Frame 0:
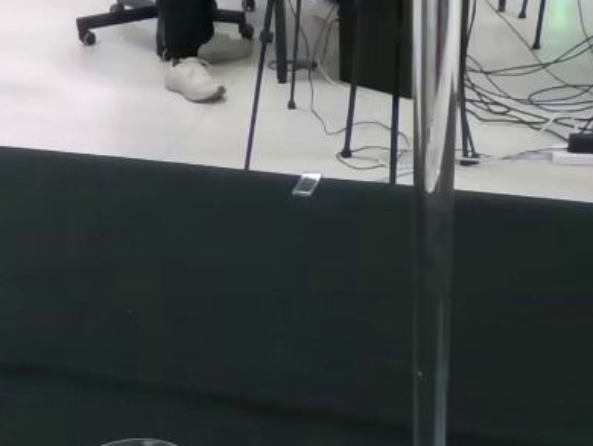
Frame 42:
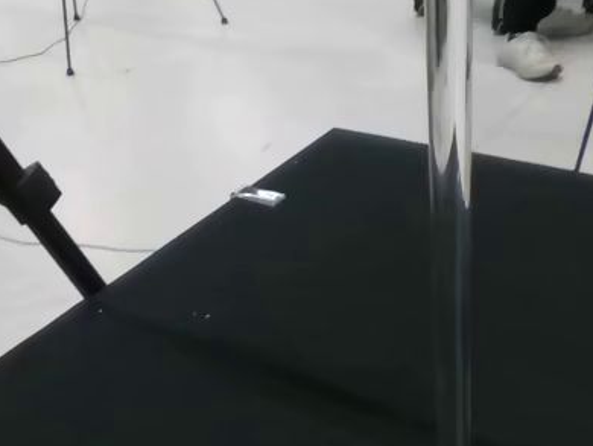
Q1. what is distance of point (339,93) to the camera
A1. about 9.8 ft

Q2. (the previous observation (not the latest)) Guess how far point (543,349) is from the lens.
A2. about 2.1 ft

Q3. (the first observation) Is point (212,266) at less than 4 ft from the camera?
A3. yes

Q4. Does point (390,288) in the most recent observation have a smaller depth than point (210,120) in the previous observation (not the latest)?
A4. yes

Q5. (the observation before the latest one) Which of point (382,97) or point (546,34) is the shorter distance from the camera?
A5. point (382,97)

